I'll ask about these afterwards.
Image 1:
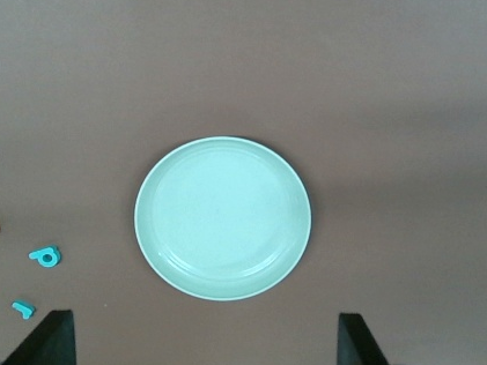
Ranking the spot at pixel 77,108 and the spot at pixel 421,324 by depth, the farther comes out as the spot at pixel 421,324.
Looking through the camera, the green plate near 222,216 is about 52.7 centimetres away.
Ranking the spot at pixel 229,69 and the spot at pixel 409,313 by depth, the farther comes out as the spot at pixel 409,313.
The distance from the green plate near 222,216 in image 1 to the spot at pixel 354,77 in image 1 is 21.6 centimetres.
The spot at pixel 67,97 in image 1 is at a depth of 48.6 centimetres.
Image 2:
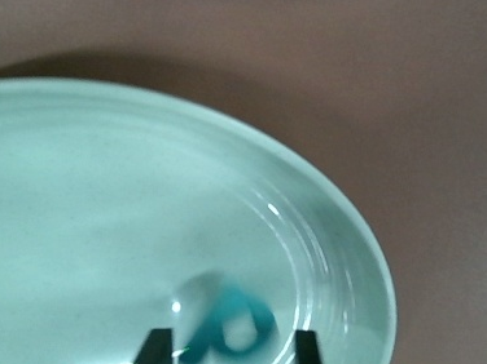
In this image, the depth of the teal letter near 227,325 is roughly 19.0 centimetres.
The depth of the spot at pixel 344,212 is 15.3 centimetres.
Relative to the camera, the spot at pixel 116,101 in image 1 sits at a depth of 48.8 centimetres.
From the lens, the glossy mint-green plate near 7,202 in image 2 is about 15.3 centimetres away.
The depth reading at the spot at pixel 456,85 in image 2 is 14.8 centimetres.
